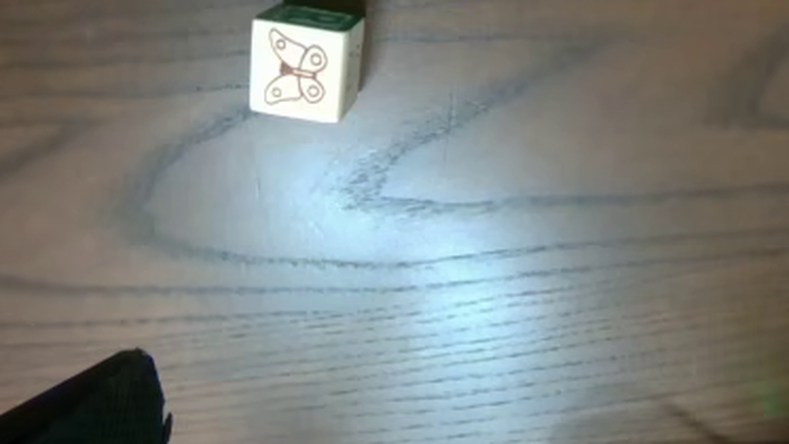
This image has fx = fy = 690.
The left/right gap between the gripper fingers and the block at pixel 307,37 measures 2.2 in to the left.
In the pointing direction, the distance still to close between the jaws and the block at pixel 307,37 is 5.3 in.
